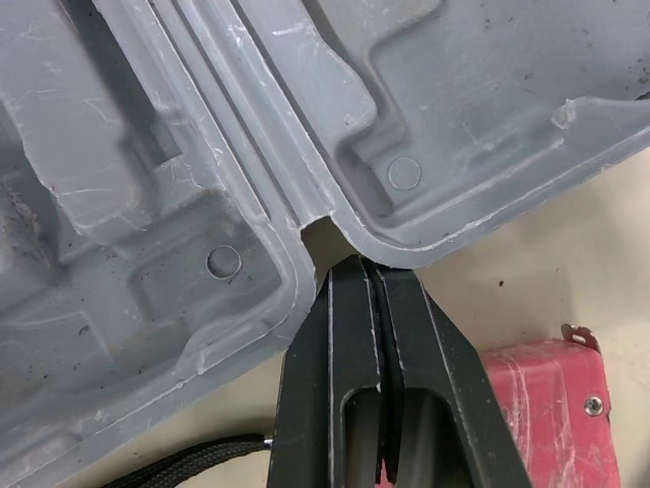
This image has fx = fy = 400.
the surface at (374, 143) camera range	0.097 m
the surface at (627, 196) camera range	0.102 m
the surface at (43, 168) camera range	0.089 m
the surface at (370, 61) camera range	0.099 m
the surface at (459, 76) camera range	0.100 m
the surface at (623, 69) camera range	0.097 m
